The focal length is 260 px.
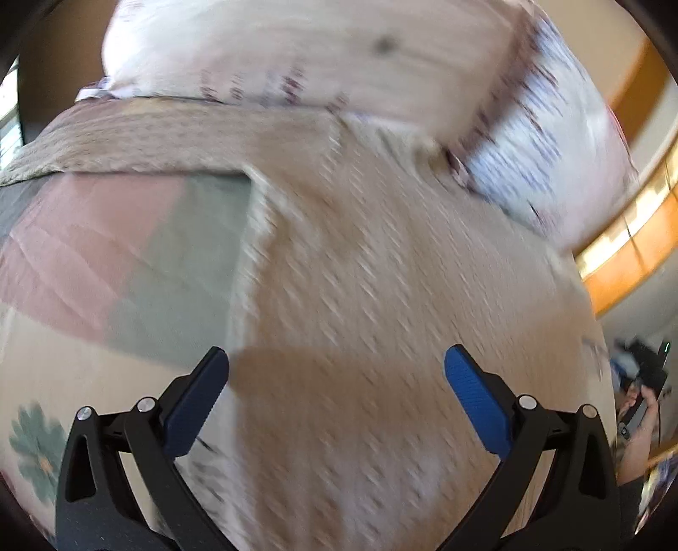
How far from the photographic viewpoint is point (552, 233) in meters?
0.37

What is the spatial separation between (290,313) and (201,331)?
1.79 inches

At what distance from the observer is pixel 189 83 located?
17.4 centimetres

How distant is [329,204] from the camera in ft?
0.60

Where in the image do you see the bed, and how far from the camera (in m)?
[126, 263], 0.108 m

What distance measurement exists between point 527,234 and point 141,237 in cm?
50.6

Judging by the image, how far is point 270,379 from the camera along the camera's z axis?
0.346 ft

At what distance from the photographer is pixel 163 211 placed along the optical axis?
0.435 feet

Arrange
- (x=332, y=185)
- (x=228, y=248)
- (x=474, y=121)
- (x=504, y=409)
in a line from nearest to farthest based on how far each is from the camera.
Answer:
1. (x=504, y=409)
2. (x=228, y=248)
3. (x=332, y=185)
4. (x=474, y=121)

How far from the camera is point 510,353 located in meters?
0.18

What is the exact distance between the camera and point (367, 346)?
134 mm

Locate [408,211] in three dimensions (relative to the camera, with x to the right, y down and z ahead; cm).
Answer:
(6.4, -6.3, 22.6)

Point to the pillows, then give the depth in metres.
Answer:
[339,55], 0.173 metres

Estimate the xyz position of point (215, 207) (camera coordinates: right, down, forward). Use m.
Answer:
(-0.079, -0.047, 0.150)

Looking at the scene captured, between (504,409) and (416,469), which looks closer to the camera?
(504,409)

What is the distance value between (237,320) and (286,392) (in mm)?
41

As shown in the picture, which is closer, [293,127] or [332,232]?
[332,232]

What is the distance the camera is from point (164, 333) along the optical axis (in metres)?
0.10

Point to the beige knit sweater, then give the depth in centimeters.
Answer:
[373,296], 15.4 centimeters

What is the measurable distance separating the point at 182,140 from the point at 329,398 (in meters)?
0.22
